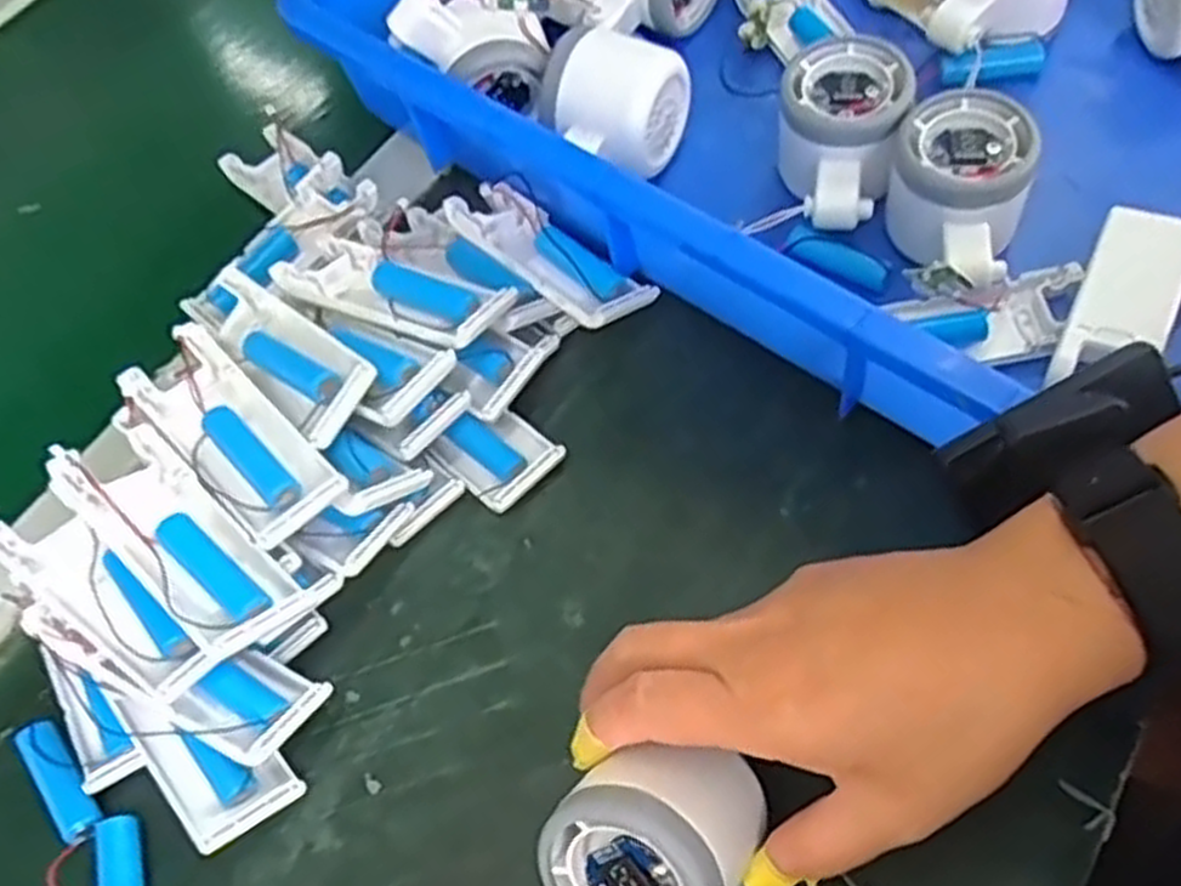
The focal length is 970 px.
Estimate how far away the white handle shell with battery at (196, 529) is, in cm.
34.8
